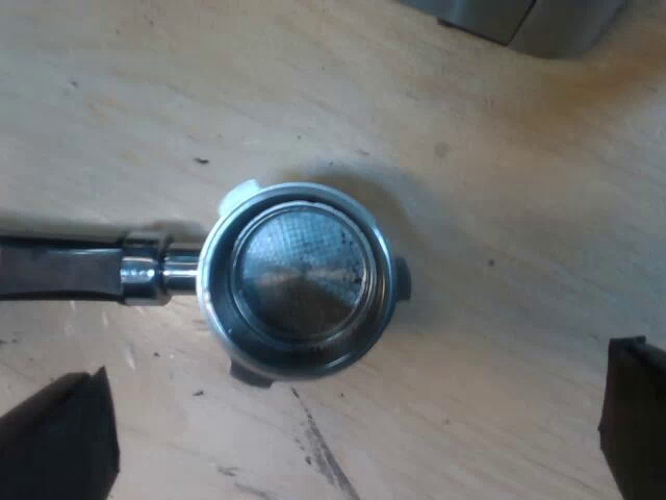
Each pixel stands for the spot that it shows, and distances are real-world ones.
straight-line distance the point at (288,158) to the point at (583,268):
107 mm
depth at the point at (583,268):
216 mm
camera range to the point at (471,51):
211 mm
distance from the point at (562,117) to the point at (358,176):
70 mm
